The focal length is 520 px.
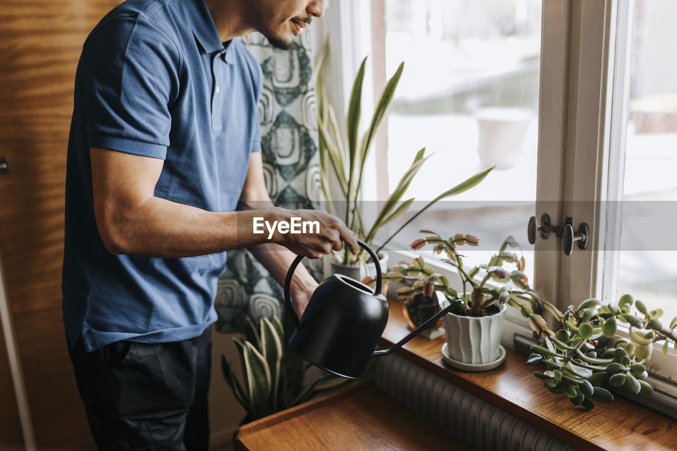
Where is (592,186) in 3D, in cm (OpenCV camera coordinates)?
(57, -9, 117)

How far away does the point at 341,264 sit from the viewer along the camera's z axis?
1.74 metres

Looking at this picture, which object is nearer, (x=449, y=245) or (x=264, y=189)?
(x=449, y=245)

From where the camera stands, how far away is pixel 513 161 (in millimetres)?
1458

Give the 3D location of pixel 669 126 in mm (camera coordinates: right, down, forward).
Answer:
(664, -199, 1052)

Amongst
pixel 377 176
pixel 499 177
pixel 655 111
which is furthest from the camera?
pixel 377 176

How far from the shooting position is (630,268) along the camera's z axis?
1.18m

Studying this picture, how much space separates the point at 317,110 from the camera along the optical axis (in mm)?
1786

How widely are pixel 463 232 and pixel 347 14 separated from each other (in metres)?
0.90

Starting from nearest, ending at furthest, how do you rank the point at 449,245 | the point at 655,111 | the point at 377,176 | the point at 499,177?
1. the point at 655,111
2. the point at 449,245
3. the point at 499,177
4. the point at 377,176

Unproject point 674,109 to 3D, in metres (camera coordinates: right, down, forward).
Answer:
(0.66, -0.23, 1.04)

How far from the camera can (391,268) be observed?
1.43m

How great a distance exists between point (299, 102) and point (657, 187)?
3.60 ft

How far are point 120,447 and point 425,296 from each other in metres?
0.80

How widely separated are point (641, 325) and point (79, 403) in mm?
1708

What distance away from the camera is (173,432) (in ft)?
4.34

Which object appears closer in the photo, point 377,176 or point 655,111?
point 655,111

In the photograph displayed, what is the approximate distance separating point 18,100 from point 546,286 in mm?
1560

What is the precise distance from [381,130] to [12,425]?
5.22 ft

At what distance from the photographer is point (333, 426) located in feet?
4.64

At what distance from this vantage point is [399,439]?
4.50ft

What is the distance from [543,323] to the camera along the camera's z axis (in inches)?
44.6

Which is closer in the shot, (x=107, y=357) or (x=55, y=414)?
(x=107, y=357)
